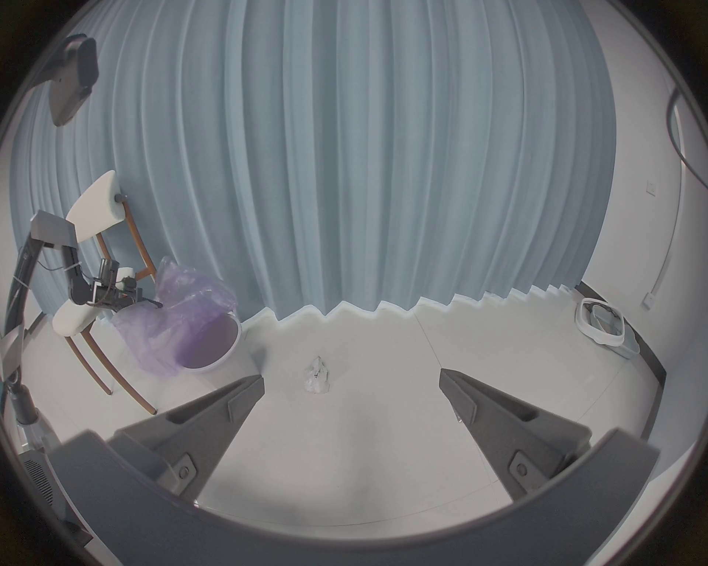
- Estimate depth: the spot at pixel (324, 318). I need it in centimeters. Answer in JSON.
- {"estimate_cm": 82.9}
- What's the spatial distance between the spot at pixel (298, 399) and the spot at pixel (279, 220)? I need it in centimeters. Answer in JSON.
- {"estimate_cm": 60.0}
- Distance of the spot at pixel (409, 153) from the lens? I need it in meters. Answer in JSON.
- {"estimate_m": 0.514}
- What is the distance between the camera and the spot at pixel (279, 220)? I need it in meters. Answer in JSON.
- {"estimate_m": 0.628}
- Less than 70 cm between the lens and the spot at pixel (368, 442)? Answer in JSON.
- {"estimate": true}
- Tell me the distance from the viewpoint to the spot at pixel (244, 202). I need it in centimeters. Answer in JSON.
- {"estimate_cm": 52.6}
